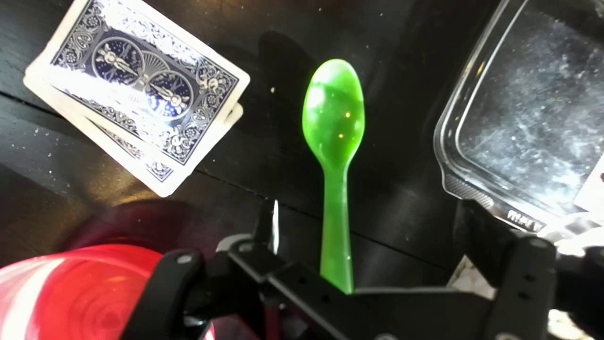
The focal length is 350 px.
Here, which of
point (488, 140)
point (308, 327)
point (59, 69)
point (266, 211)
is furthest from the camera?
point (488, 140)

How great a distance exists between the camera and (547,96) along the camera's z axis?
19.9 cm

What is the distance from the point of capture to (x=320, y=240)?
0.664 feet

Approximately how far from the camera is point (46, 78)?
0.172m

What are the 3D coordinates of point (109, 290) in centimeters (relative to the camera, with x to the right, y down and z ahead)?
(-10.7, 6.5, 19.1)

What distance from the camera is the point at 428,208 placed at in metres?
0.206

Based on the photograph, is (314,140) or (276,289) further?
(314,140)

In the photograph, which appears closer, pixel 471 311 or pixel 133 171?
pixel 471 311

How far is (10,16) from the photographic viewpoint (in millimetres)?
167

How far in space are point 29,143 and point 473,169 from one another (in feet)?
0.793

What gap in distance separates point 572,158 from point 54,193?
0.294m

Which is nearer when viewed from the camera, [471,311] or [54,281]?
[471,311]

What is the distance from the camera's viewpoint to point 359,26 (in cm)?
18.3

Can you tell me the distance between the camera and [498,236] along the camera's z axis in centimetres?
12.8

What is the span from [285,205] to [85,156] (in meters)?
0.109

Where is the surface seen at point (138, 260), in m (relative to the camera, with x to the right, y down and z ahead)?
(-0.076, 0.040, 0.158)

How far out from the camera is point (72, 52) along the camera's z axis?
17.1 centimetres

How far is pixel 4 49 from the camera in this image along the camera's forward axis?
17.0 centimetres

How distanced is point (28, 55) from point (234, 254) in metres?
0.154

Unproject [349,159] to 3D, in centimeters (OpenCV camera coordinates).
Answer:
(2.4, -0.7, 18.2)

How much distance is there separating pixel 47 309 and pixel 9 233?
4.5 centimetres

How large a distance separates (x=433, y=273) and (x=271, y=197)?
11.1 cm

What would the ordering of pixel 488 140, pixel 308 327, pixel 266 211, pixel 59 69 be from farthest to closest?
pixel 488 140, pixel 59 69, pixel 266 211, pixel 308 327
